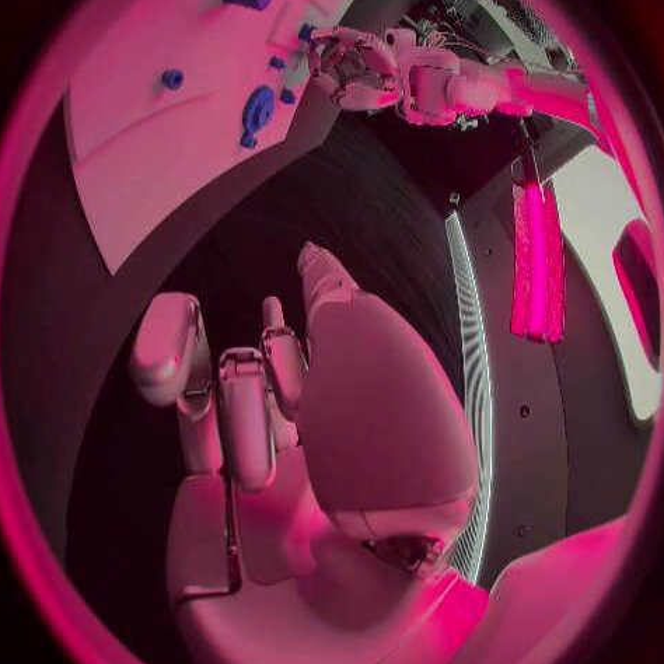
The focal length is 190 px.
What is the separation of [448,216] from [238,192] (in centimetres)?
332.2

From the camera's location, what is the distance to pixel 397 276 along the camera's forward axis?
1.21m

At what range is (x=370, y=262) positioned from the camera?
110.1cm

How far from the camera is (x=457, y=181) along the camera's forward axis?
2181mm

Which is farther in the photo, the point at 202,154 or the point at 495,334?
the point at 495,334

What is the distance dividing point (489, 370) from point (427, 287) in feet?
2.52

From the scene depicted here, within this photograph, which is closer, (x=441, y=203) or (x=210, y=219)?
(x=210, y=219)

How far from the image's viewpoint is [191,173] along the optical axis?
0.16 meters

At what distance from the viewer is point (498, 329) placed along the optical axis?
1.30 meters

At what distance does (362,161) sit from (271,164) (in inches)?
62.65

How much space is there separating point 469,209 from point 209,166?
3235mm

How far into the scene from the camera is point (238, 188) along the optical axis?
1.013ft

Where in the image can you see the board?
(151, 137)

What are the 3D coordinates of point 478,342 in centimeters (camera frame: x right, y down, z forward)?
(132.5, 7.3, 141.5)

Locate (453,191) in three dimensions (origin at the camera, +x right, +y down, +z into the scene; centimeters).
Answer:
(190.8, -176.7, 230.7)

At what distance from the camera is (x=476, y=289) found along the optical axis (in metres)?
1.65

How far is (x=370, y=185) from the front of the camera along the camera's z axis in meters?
1.44

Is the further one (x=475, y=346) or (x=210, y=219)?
(x=475, y=346)
